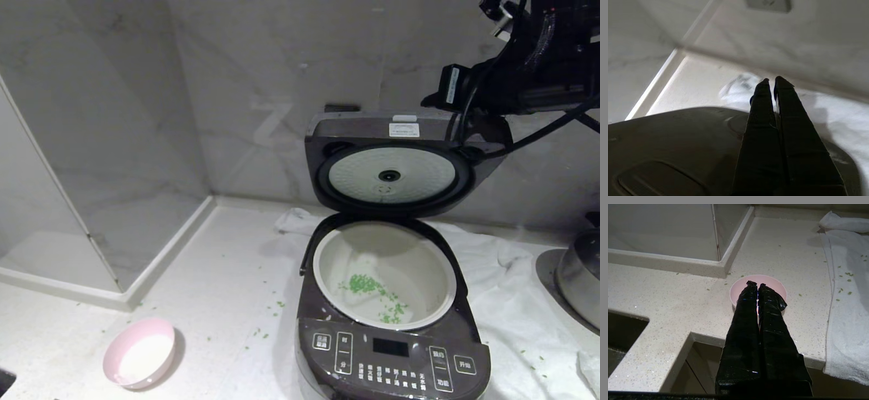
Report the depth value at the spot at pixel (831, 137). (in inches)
18.6 inches

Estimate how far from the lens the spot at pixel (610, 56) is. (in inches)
23.6 inches

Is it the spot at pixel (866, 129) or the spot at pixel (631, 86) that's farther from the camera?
the spot at pixel (631, 86)

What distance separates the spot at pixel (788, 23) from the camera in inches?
15.5 inches

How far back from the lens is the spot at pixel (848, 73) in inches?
17.2 inches

